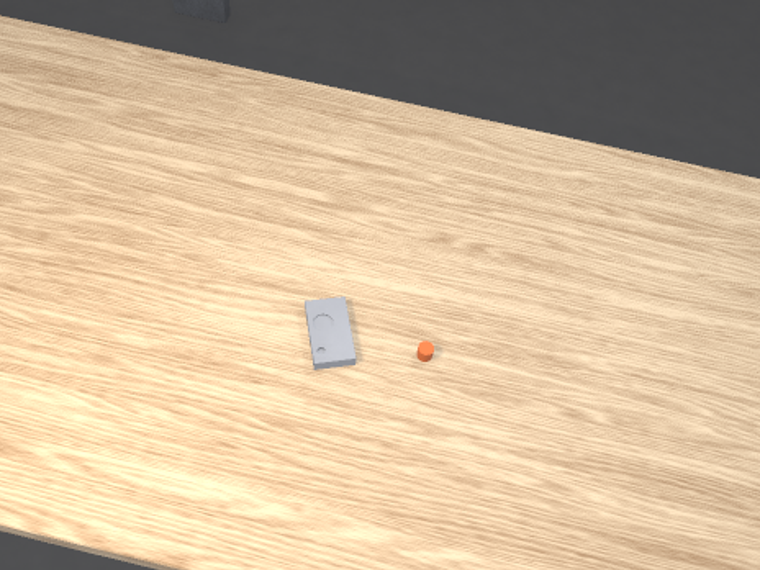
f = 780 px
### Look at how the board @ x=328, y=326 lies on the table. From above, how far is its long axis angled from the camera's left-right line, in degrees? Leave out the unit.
80

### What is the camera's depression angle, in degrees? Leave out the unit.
55

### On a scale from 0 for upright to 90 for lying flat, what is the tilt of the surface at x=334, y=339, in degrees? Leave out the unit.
89

